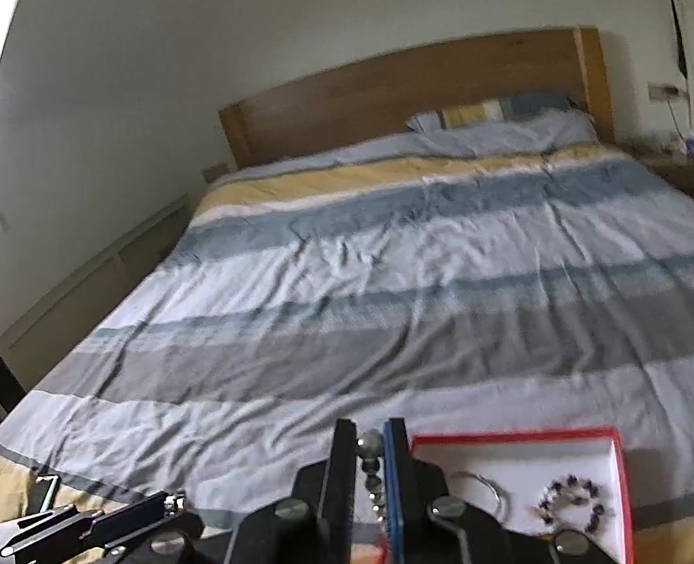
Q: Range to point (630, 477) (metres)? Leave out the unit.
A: 0.27
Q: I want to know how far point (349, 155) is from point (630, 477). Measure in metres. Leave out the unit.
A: 1.49
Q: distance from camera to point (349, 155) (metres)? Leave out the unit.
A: 1.57
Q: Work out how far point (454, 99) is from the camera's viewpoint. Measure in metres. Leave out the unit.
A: 1.61
